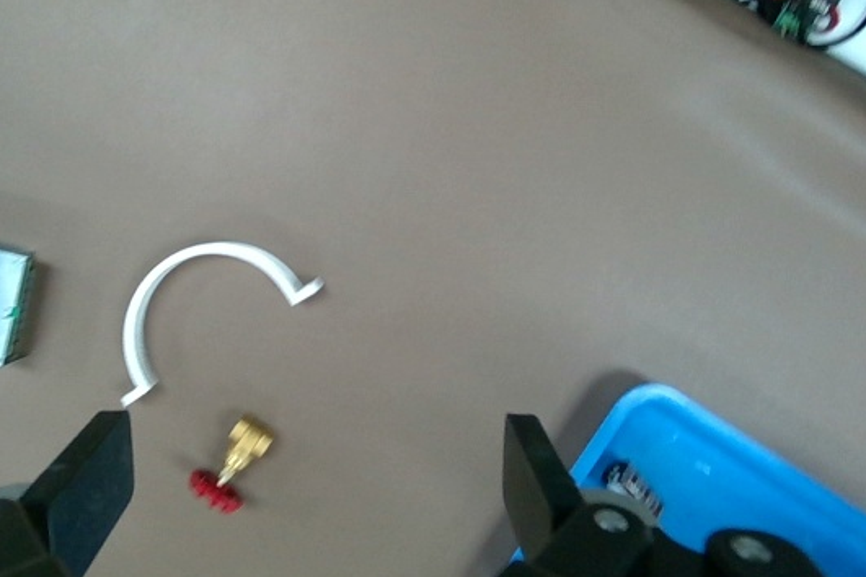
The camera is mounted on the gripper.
Are the gripper fingertips closer than 32 centimeters to the white curved clamp?
no
